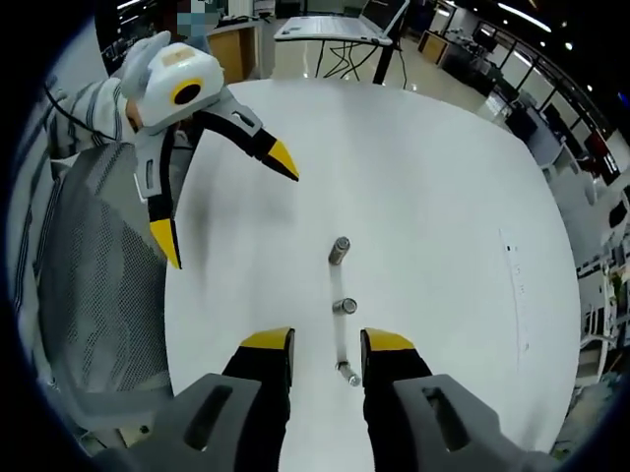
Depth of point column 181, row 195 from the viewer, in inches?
10.3 in
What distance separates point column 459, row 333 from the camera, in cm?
22.9 cm
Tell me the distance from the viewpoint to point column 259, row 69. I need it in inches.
71.5 in
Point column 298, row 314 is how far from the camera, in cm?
22.3 cm
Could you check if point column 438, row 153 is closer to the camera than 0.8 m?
yes
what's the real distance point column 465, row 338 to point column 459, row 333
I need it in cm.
1.6 cm
